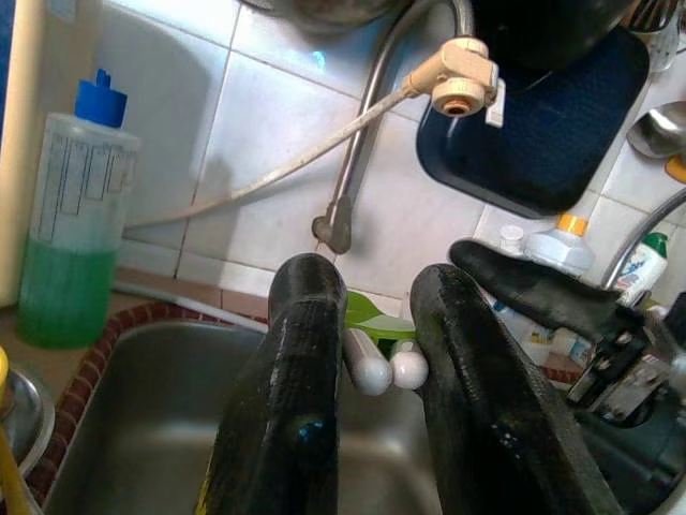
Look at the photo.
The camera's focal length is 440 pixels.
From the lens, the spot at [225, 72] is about 47.5 cm away.
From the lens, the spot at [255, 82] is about 48.6 cm away.
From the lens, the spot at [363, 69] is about 51.6 cm away.
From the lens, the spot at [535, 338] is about 62.4 cm away.
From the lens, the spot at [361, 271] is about 59.6 cm away.
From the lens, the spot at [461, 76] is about 34.6 cm away.
